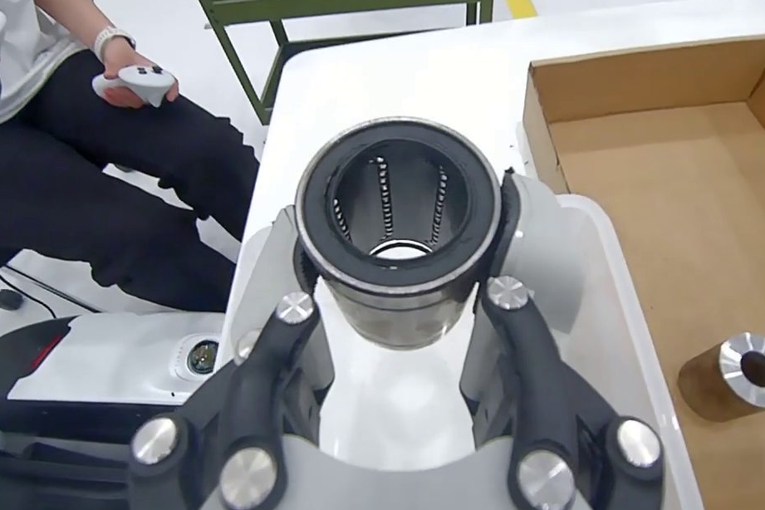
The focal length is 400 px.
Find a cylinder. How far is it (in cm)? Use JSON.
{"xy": [744, 376], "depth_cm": 19.7}
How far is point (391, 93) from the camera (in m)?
0.425
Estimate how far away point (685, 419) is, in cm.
21.9
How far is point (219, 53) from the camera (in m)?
1.573
